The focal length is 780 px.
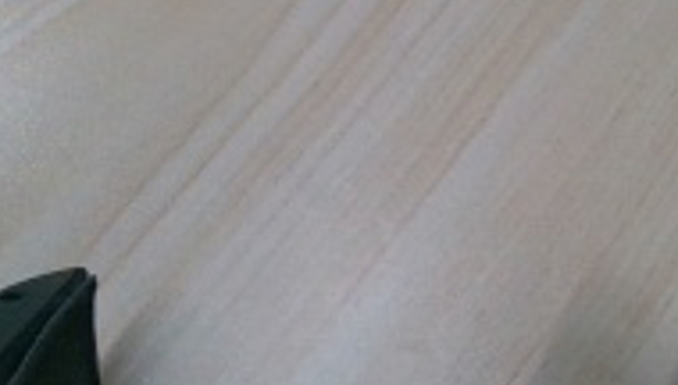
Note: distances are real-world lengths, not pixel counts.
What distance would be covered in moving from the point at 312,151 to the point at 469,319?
3.8cm

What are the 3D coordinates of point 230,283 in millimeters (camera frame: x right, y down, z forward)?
(-17, 14, 117)

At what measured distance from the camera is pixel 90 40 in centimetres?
14.2

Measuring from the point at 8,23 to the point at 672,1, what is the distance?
0.408 feet

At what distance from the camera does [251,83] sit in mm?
138

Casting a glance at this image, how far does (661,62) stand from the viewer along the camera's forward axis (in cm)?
14.3

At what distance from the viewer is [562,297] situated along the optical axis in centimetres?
11.7

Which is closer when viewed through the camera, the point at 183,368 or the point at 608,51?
the point at 183,368

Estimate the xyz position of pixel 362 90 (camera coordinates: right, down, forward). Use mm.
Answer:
(4, -17, 138)

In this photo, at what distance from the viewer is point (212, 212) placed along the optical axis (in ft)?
0.405

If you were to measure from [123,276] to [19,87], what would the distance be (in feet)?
0.143

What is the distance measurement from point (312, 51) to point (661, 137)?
62mm

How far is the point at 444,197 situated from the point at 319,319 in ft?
0.096

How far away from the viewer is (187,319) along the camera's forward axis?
0.113 meters

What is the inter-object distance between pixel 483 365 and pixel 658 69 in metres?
0.067

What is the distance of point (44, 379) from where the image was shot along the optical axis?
75 mm

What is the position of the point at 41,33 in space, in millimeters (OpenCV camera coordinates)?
(-55, -29, 143)

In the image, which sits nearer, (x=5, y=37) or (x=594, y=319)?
(x=594, y=319)

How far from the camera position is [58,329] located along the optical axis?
0.260ft

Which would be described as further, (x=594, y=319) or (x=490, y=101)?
(x=490, y=101)

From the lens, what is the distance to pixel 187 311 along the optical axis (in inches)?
4.47
